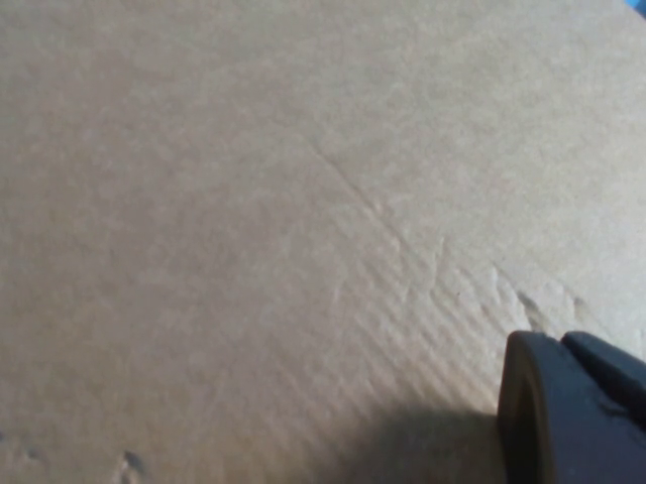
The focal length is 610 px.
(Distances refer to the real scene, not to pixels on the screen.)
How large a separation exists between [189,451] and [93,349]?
2.4cm

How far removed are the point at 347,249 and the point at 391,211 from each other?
16 millimetres

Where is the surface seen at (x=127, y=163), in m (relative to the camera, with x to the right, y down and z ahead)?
(-0.039, -0.017, 0.126)

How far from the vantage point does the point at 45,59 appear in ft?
0.440

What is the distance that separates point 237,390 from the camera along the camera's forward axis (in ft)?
0.350

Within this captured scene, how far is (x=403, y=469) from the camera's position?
0.108 metres

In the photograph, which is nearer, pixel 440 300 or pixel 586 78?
pixel 440 300

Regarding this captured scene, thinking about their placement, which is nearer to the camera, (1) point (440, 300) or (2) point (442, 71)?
(1) point (440, 300)

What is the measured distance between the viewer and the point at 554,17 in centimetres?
20.3

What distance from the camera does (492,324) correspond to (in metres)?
0.130

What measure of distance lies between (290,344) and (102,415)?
0.034 m

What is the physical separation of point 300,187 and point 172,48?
47 millimetres

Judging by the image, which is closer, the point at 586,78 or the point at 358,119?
the point at 358,119

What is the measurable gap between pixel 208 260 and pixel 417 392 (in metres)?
0.047

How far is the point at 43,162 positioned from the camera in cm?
12.0

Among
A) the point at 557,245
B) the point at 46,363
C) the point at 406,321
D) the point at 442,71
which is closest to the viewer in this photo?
the point at 46,363

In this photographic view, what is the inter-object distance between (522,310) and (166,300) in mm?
75

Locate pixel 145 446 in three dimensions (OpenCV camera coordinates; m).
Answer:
(-0.027, 0.031, 0.098)

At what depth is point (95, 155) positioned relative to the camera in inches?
4.90

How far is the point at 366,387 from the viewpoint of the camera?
0.114 meters

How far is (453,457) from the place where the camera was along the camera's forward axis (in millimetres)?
111

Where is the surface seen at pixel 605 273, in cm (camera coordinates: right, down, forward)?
(6.8, 0.6, 14.7)

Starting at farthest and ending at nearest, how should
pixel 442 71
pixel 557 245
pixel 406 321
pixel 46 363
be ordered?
1. pixel 442 71
2. pixel 557 245
3. pixel 406 321
4. pixel 46 363
